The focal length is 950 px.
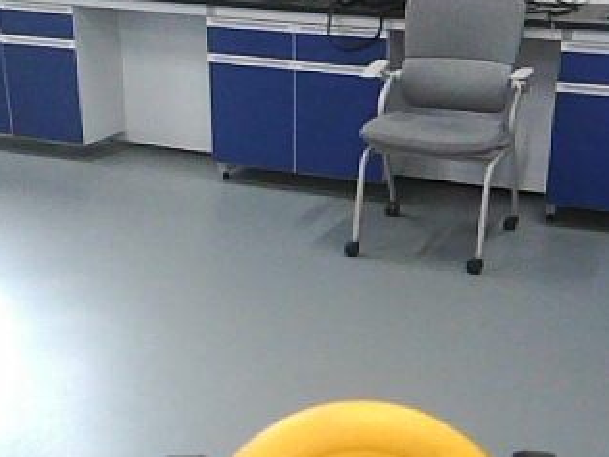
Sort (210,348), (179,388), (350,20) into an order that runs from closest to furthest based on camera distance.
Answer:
(179,388)
(210,348)
(350,20)

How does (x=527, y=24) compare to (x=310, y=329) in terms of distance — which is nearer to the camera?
(x=310, y=329)

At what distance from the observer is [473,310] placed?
2.840 meters

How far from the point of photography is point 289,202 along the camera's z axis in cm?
392.9

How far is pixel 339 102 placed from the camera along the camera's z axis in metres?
3.897

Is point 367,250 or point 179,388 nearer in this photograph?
point 179,388

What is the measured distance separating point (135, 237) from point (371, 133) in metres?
0.948

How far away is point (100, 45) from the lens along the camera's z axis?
442.3 cm

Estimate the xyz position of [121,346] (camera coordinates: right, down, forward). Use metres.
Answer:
(-0.493, 0.322, 2.598)

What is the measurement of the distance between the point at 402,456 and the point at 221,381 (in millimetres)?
2345

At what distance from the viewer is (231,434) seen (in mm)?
2147

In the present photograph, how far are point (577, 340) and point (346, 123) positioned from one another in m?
1.594

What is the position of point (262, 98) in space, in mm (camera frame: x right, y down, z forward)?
(-174, -540, 4034)

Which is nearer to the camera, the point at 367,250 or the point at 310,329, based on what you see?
the point at 310,329

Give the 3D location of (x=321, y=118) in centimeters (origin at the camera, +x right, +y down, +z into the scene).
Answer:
(7.3, -45.4, 395.0)

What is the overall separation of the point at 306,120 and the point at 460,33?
0.788m

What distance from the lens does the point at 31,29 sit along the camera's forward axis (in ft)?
14.239

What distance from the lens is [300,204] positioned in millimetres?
3900

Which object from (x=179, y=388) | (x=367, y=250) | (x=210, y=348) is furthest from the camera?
(x=367, y=250)

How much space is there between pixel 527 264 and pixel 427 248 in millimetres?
365

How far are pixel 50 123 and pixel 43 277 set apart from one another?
152.1 centimetres

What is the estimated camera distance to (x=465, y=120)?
11.242 feet

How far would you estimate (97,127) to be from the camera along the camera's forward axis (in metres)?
4.479
